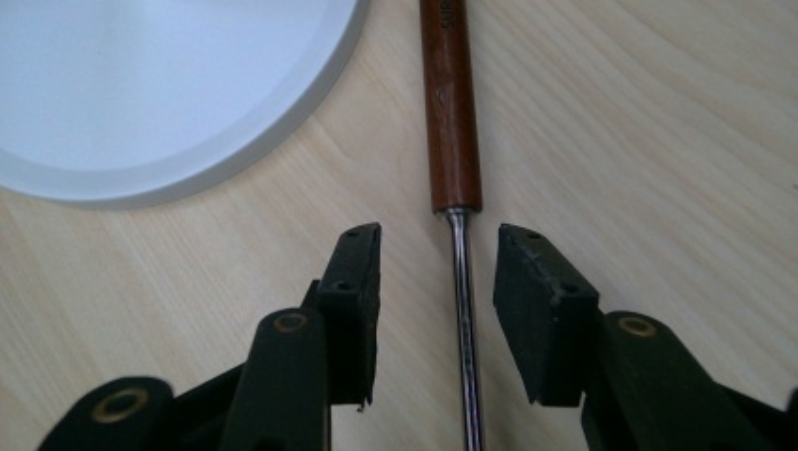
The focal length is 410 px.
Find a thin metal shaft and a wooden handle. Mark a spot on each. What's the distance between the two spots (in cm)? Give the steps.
Thin metal shaft: pixel (456, 213), depth ≈ 13.7 cm
Wooden handle: pixel (456, 183), depth ≈ 13.6 cm
Difference across the image ≈ 1.0 cm
Depth difference = 13.7 - 13.6 = 0.1 cm
Straight-line distance = √(difference across the image² + depth difference²) = √(1.0² + 0.1²) = 1.0 cm
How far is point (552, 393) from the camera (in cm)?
7.7
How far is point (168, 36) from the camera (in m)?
0.166
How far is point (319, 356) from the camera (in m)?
0.062
